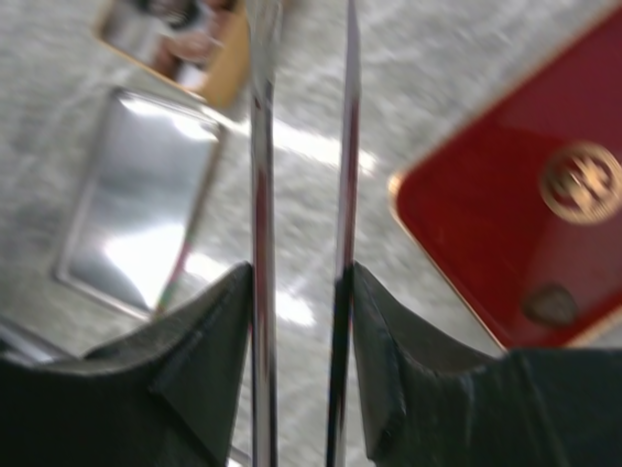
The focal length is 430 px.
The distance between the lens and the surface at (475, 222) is 32 centimeters.
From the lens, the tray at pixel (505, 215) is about 32 centimeters away.
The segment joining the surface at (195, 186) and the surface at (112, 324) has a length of 15 centimeters.
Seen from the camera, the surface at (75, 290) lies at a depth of 41 centimeters.
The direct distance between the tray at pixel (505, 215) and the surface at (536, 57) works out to 12 centimeters.
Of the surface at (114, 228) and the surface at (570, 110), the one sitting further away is the surface at (114, 228).
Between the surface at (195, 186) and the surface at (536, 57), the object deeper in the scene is the surface at (195, 186).
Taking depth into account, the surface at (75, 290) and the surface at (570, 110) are 45 centimeters apart.
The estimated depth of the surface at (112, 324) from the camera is 40 centimeters.
